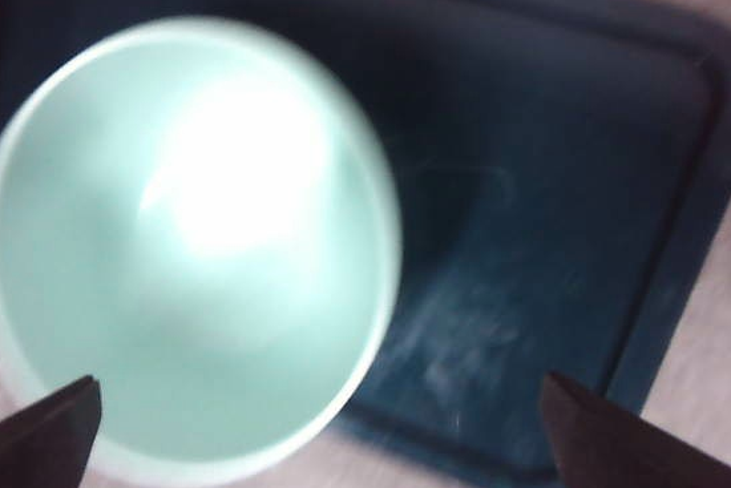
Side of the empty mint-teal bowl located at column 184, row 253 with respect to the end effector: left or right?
left
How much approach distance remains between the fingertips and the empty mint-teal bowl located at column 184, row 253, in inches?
3.9 in
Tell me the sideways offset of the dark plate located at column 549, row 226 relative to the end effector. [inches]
right by 2.9 in
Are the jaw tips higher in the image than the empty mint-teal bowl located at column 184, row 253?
no
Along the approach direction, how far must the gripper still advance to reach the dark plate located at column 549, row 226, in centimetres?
7.9 cm
